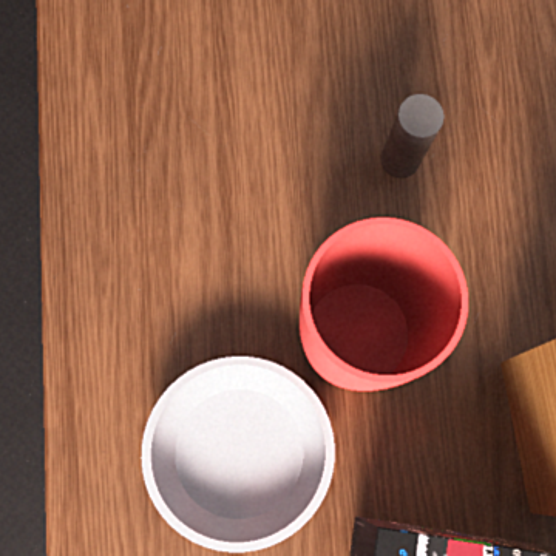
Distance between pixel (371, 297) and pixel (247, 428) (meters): 0.10
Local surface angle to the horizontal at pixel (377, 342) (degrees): 0
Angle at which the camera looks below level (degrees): 78
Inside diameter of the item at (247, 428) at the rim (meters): 0.09
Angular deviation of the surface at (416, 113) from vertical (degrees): 90
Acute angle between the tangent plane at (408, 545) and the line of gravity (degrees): 90
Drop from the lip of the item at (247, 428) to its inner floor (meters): 0.02
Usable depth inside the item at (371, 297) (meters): 0.10
